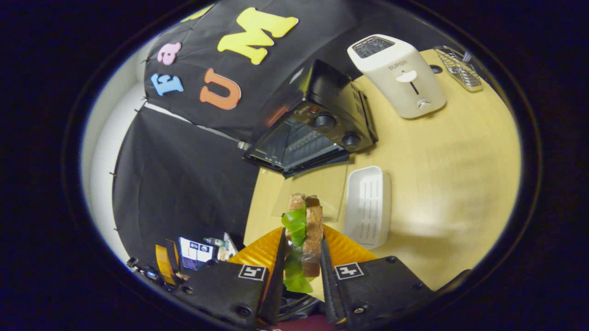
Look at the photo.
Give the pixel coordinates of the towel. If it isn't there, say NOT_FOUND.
NOT_FOUND
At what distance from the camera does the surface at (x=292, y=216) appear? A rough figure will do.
~11 cm
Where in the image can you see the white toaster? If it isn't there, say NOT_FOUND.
(x=398, y=76)
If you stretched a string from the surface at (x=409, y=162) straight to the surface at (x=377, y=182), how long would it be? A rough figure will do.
~7 cm
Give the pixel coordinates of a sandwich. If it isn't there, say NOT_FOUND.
(x=306, y=229)
